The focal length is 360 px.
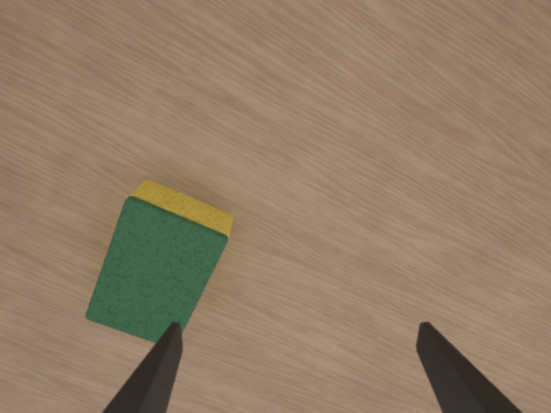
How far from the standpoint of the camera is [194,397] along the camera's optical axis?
334 millimetres

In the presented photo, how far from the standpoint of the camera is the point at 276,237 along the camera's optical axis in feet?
0.873

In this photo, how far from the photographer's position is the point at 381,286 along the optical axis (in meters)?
0.284

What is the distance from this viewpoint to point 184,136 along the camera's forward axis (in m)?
0.236

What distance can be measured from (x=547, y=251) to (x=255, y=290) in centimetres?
22.6

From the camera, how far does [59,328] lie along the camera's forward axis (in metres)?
0.301

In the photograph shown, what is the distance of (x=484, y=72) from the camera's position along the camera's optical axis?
22.0 cm

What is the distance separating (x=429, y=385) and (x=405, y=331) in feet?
0.235

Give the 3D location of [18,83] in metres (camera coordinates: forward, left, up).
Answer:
(0.223, 0.160, 0.077)

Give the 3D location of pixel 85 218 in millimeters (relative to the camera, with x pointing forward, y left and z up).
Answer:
(260, 138, -8)

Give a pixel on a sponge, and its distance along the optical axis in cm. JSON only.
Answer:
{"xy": [157, 261], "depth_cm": 23.1}

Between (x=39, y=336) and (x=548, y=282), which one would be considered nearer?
(x=548, y=282)

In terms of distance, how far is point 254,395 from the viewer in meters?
0.333

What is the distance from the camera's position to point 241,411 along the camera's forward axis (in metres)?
0.342

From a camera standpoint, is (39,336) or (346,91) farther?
(39,336)

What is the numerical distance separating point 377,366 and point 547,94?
0.808 ft

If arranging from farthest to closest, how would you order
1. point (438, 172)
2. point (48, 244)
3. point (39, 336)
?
point (39, 336), point (48, 244), point (438, 172)

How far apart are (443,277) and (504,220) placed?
61 mm
